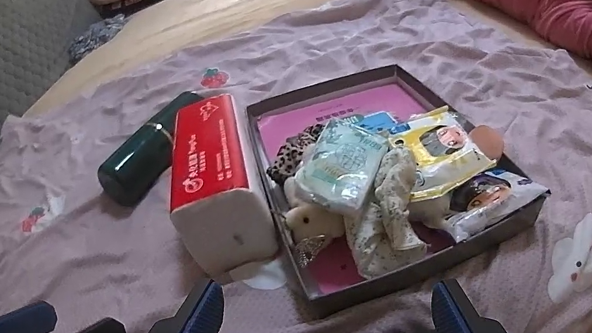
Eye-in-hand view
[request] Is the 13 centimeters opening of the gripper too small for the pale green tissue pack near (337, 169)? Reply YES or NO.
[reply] NO.
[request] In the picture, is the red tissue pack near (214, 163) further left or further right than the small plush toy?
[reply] Left.
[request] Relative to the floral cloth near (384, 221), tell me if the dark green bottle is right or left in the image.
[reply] Left.
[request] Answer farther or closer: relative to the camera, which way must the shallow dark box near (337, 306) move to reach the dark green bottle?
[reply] Farther.
